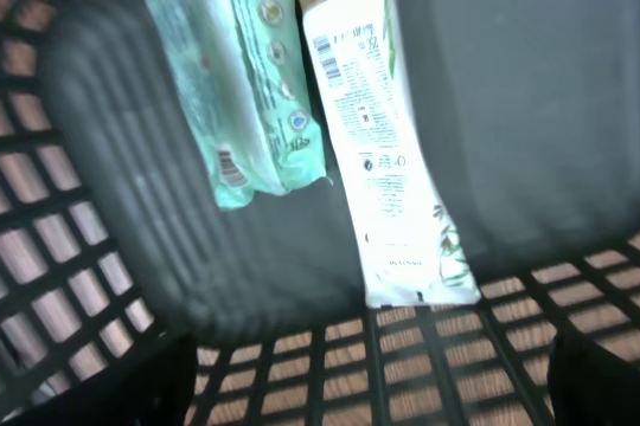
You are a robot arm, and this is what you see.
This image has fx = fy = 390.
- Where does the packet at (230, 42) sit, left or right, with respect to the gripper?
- Easy: left.
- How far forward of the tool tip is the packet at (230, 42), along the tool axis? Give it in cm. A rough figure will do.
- Roughly 14 centimeters.
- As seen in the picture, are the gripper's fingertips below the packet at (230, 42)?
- Yes.
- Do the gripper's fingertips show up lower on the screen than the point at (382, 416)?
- No.
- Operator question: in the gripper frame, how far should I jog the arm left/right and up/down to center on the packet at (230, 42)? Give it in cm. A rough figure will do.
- You'd move 7 centimeters left and 7 centimeters up.
